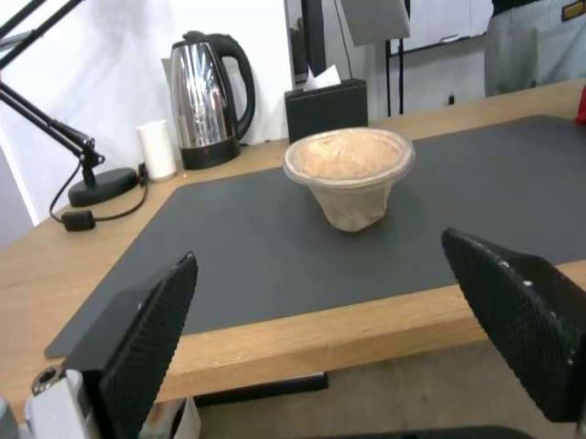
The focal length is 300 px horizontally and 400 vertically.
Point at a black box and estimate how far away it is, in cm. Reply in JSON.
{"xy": [334, 107], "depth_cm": 72.0}
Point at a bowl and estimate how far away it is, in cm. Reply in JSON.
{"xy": [351, 166], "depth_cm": 43.9}
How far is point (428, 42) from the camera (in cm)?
254.2
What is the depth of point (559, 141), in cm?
47.3
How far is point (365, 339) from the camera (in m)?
0.225
